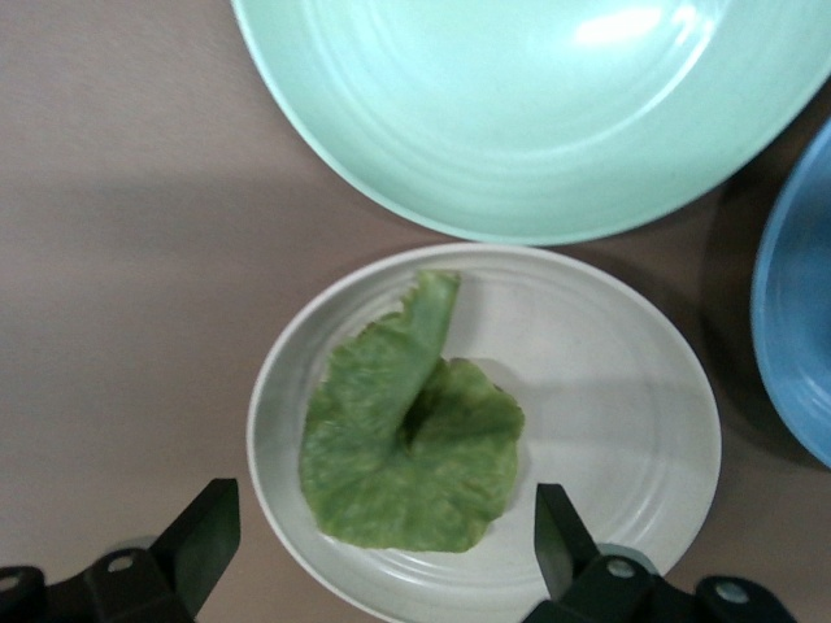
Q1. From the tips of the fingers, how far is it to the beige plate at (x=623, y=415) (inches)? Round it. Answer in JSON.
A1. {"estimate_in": 4}

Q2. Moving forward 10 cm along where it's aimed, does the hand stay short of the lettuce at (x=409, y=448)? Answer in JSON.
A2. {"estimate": false}

